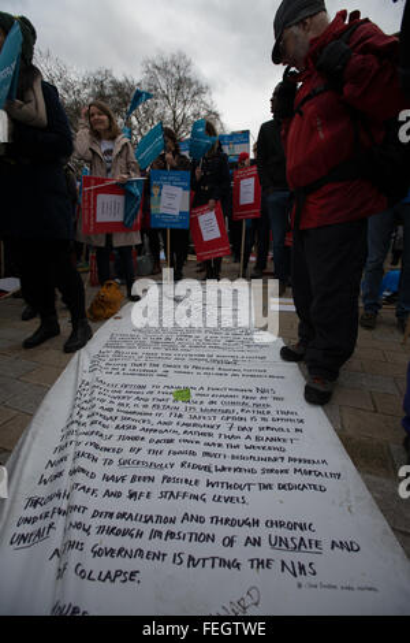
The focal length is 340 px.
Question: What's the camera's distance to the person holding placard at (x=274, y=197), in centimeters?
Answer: 313.7

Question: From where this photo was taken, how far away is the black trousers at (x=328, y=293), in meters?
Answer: 1.416

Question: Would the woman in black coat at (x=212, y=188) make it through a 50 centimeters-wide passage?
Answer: yes

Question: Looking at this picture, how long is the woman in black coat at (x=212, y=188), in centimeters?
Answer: 169.6

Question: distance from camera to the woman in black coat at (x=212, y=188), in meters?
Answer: 3.638

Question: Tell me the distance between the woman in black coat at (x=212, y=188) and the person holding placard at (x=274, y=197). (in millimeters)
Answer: 807

